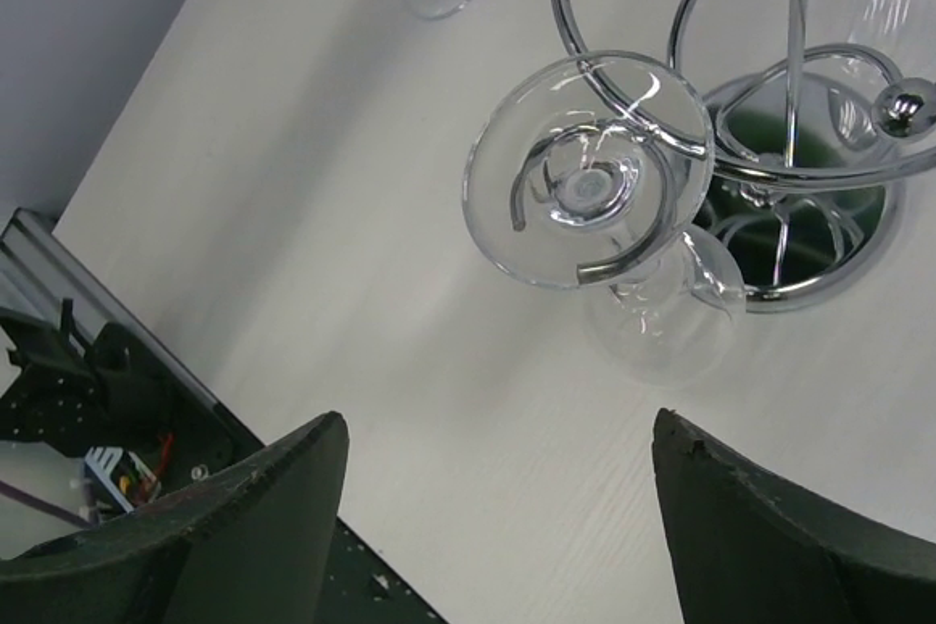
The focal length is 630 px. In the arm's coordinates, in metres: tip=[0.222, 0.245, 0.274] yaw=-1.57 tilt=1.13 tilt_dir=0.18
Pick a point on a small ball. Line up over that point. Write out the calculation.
Small ball: at (911, 105)
Where the gripper would land: (655, 462)
Offset right in the picture ≈ 0.092 m
Offset up in the picture ≈ 0.064 m
Picture right, in the arm's axes = (cos(yaw), sin(yaw)) = (cos(-1.57), sin(-1.57)) = (0.001, -1.000)
Picture up, in the arm's axes = (-sin(yaw), cos(yaw)) = (1.000, 0.001)
Move = offset right × picture right + offset up × picture up = 0.092 × (0.001, -1.000) + 0.064 × (1.000, 0.001) = (0.064, -0.092) m
Goal = tip + move = (0.222, 0.245) + (0.064, -0.092) = (0.286, 0.153) m
Length of the move = √(0.064² + (-0.092)²) = 0.112 m
Lined up before the move (within 0.02 m)? 0.112 ≥ 0.02, so no
